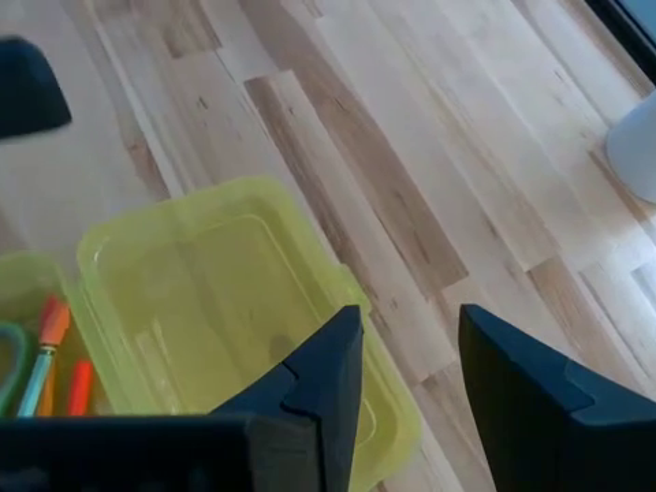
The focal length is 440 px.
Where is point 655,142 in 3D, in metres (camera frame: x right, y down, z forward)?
(0.282, -0.089, 0.352)

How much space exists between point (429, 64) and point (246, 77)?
6.83 inches

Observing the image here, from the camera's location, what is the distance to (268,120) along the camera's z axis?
0.375 metres

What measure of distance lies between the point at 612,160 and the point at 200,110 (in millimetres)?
379

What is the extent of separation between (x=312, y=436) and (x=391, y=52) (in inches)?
16.79

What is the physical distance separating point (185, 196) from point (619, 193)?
1.250 feet

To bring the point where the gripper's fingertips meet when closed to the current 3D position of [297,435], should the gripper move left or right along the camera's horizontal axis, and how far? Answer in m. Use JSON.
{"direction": "left", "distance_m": 0.026}

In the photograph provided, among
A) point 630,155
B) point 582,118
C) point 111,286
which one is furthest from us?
point 582,118

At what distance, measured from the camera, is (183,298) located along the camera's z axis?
1.022 ft

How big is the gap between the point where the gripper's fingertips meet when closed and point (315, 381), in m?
0.046

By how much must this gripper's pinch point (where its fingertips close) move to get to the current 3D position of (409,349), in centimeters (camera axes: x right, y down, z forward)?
(3.6, 5.5, 20.7)

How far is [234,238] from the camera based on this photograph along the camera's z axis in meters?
0.332

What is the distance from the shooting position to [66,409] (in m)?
0.277

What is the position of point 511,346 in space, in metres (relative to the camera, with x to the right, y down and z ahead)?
(0.033, 0.018, 0.077)

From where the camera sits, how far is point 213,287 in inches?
12.47

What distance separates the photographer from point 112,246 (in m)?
0.307

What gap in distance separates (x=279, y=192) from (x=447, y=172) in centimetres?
14.5

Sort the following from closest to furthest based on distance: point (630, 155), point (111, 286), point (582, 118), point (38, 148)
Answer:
1. point (111, 286)
2. point (38, 148)
3. point (630, 155)
4. point (582, 118)

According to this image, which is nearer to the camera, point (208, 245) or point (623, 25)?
point (208, 245)

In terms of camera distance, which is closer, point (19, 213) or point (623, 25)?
point (19, 213)

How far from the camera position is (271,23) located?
1.368ft

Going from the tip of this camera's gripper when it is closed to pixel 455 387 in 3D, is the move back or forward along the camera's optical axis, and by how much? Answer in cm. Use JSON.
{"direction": "forward", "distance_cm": 20.0}

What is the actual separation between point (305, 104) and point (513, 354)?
1.136 feet

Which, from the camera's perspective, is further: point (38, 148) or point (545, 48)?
point (545, 48)

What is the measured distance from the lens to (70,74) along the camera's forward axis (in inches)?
14.66

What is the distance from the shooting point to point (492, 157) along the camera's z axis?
0.389 m

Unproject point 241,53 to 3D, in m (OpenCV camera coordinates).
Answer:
(-0.075, -0.169, 0.400)
